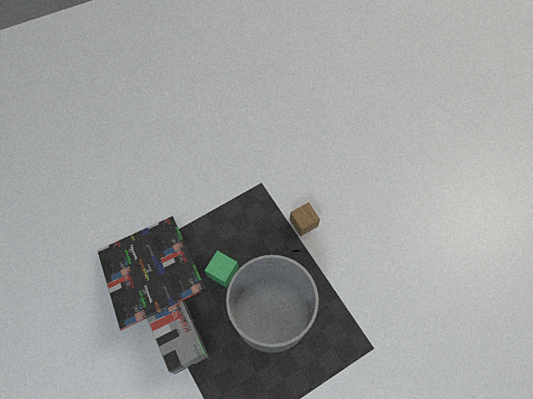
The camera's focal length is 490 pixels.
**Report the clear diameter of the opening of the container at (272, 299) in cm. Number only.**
13

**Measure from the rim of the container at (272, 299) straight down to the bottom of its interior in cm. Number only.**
11

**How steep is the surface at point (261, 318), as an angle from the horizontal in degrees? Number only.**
0

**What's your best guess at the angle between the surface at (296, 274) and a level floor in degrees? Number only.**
88

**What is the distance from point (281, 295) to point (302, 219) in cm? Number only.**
14

